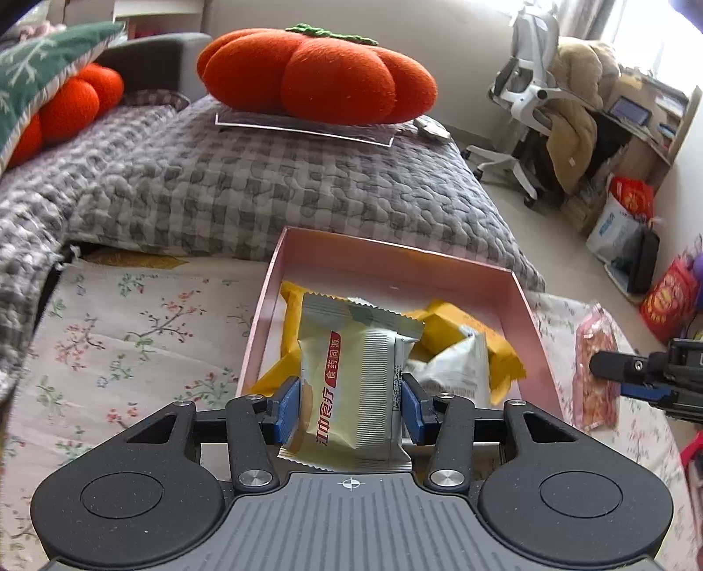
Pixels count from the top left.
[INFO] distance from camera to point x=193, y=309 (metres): 0.265
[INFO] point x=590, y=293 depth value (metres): 1.120
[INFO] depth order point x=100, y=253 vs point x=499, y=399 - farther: point x=100, y=253
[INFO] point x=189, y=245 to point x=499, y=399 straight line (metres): 0.319
